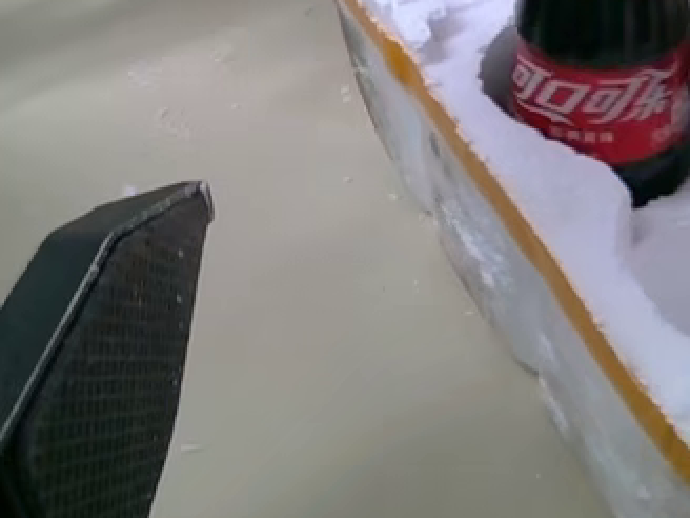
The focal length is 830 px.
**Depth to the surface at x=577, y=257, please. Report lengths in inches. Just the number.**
7.7

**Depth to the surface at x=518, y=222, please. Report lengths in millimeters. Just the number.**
213

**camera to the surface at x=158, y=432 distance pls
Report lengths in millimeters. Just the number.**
84

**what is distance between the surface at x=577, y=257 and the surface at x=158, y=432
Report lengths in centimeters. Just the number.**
13.4

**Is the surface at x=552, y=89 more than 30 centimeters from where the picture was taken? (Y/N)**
N

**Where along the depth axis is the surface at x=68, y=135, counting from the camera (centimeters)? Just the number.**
41.1

